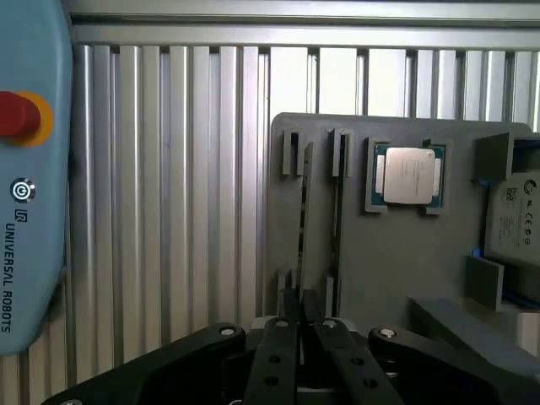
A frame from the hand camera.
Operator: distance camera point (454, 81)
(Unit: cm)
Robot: About 26.8 cm.
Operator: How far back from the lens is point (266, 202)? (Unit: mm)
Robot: About 271 mm.
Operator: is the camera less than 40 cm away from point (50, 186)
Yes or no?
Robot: Yes.
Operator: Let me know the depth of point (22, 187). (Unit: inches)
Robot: About 9.0 in.
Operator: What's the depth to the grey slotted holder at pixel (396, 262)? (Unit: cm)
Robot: About 26.4 cm.
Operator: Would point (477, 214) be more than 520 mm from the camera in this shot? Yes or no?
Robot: No.
